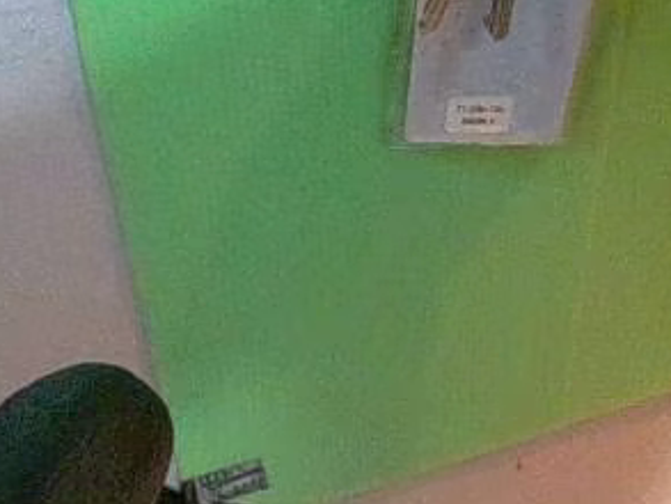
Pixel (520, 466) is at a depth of 0.411 metres.
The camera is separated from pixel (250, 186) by 0.288 metres.
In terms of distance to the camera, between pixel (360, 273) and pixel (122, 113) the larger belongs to pixel (360, 273).
